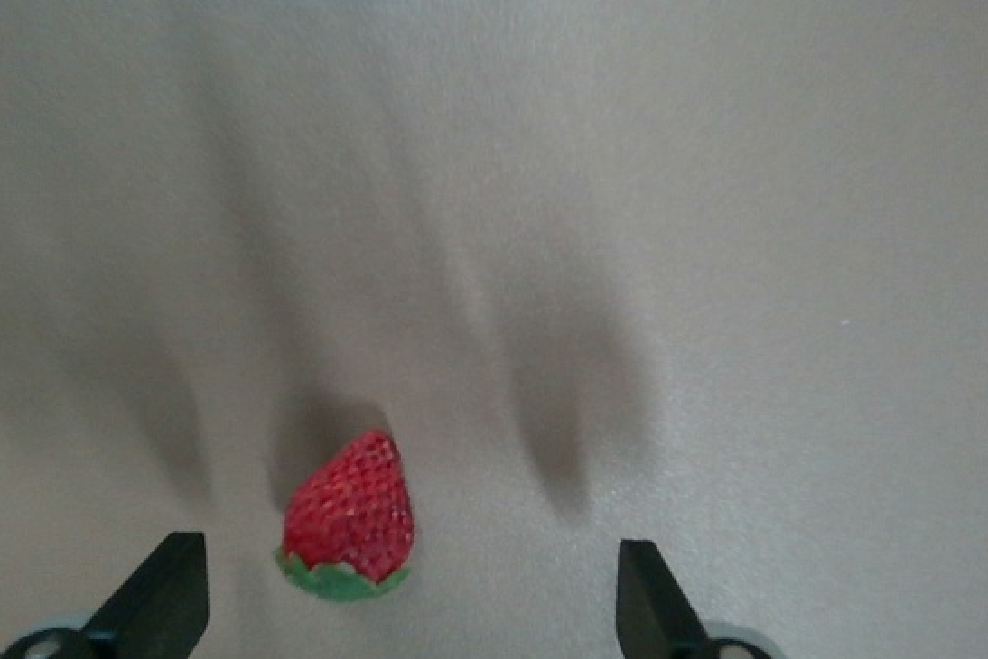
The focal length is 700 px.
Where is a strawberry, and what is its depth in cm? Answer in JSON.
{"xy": [351, 515], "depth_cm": 15.0}
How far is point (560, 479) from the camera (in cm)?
16.9
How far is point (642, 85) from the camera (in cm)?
15.7
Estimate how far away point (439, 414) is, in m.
0.168
